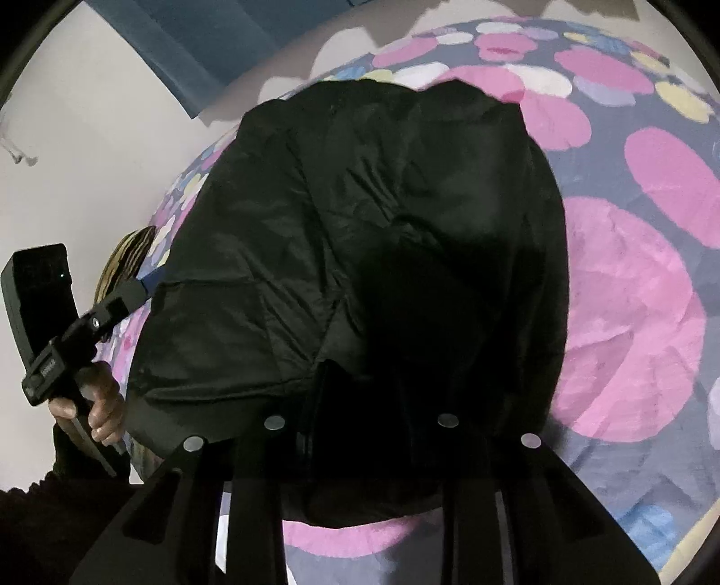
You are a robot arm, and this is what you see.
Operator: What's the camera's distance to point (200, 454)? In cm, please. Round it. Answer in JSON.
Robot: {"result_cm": 6}
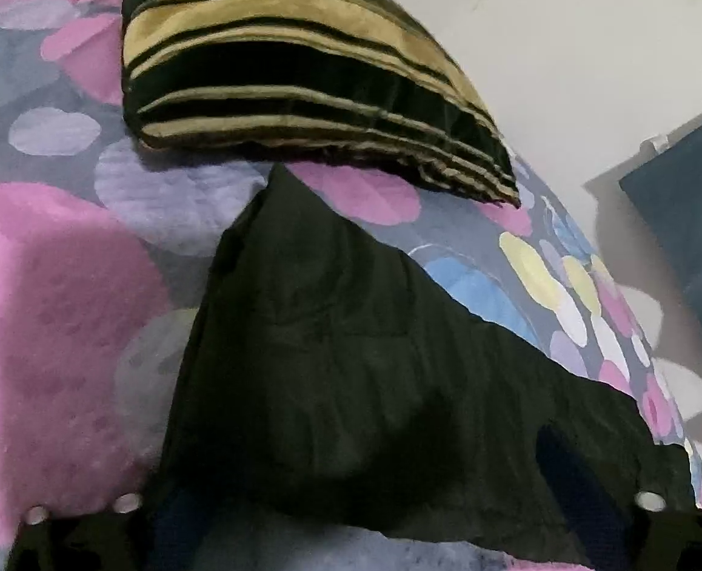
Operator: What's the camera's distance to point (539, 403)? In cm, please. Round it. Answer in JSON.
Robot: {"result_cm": 20}
